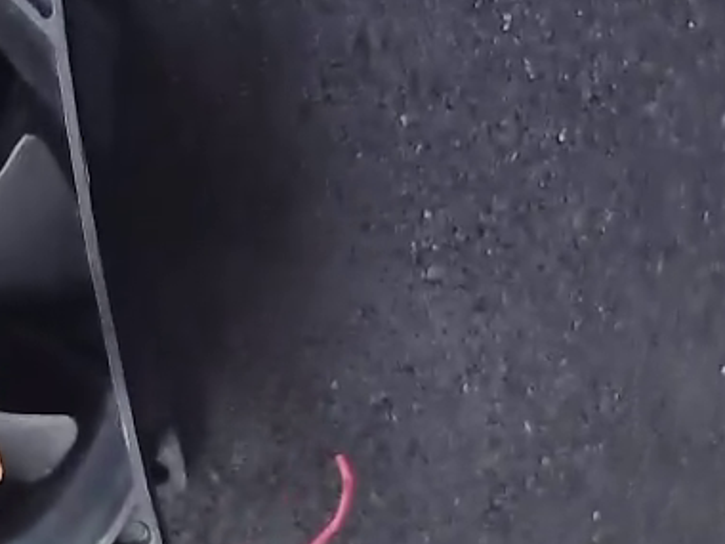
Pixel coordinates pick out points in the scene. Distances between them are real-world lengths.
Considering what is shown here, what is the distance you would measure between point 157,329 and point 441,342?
4.3 centimetres

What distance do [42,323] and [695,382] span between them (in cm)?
10.2

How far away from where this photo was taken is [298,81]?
0.482 feet

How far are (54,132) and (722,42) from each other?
0.320 ft

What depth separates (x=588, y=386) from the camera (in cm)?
16.3

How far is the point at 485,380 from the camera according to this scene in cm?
16.1

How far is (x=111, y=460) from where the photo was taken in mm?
131

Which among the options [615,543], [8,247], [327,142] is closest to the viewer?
[8,247]

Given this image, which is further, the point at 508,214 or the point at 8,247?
the point at 508,214

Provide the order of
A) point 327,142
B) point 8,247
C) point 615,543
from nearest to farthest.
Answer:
point 8,247
point 327,142
point 615,543

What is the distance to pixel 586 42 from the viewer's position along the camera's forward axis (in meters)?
0.148

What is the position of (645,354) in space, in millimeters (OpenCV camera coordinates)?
(45, 13, 162)

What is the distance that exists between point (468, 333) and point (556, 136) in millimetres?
32

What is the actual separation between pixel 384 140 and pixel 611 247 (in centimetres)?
3.8

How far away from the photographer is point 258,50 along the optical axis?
0.145m

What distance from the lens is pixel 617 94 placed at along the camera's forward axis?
15.0cm

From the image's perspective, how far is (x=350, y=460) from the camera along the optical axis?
0.164 meters

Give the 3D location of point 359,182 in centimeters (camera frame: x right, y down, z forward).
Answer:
(0.0, -1.3, 15.1)

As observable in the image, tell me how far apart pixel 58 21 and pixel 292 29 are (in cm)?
4.2

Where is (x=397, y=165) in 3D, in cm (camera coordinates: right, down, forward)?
(0.5, -1.5, 15.1)

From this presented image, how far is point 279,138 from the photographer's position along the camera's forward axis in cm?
14.9

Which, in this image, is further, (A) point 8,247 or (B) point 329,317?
(B) point 329,317

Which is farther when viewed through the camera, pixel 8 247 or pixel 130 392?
pixel 130 392
